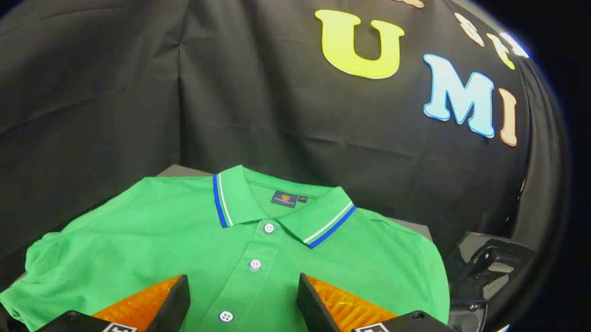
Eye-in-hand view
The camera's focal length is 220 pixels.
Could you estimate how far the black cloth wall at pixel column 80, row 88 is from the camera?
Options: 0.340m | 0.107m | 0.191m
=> 0.340m
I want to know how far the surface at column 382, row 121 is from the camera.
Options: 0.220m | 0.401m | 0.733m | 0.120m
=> 0.733m
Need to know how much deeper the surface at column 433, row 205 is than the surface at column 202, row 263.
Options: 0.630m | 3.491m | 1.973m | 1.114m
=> 0.630m
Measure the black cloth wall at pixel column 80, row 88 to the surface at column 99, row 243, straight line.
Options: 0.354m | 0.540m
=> 0.540m
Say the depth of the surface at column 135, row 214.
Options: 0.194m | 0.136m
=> 0.194m
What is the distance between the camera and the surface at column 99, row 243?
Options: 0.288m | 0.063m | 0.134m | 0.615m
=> 0.134m
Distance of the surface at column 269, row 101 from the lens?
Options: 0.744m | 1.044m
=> 0.744m
